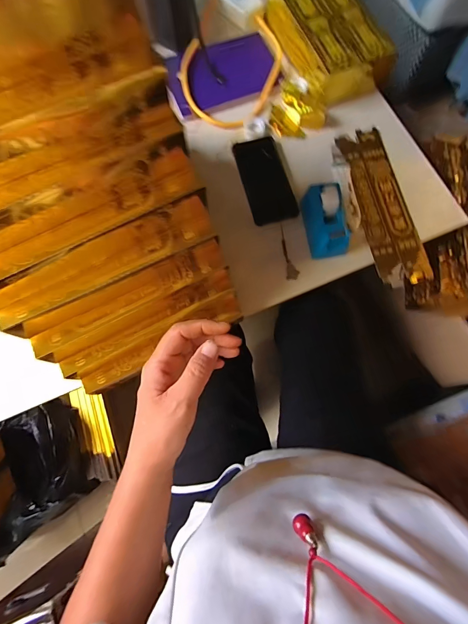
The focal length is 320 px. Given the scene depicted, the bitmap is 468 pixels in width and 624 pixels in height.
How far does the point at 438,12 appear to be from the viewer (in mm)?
958

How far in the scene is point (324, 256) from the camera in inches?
19.56

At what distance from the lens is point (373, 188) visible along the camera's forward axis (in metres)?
0.558

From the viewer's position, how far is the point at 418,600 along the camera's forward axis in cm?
18.8

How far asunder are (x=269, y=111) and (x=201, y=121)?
0.422 ft

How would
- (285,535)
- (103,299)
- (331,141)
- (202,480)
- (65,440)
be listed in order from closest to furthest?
(285,535) < (103,299) < (202,480) < (331,141) < (65,440)

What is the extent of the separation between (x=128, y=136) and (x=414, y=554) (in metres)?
0.374

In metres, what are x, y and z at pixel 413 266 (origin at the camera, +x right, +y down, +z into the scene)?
(0.291, -0.074, 0.520)

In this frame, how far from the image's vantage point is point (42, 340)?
349 millimetres

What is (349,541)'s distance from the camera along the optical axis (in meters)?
0.235

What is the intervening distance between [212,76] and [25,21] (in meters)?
0.488

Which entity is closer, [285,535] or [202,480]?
[285,535]

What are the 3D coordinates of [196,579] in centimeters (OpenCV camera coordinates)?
(-2.7, 19.3, 23.2)

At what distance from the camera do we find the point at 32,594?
48.3cm

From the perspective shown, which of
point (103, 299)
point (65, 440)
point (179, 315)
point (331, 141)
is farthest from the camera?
point (65, 440)

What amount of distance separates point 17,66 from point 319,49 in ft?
1.756

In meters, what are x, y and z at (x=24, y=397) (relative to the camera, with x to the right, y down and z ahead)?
(-0.324, 0.132, 0.499)

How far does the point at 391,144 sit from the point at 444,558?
25.69 inches

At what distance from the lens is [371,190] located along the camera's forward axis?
21.91 inches

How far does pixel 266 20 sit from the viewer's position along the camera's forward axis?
2.170 feet

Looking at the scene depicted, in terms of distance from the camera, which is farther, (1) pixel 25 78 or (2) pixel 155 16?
(2) pixel 155 16

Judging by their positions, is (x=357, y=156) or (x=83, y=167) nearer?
(x=83, y=167)

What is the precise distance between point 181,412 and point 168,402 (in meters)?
0.014
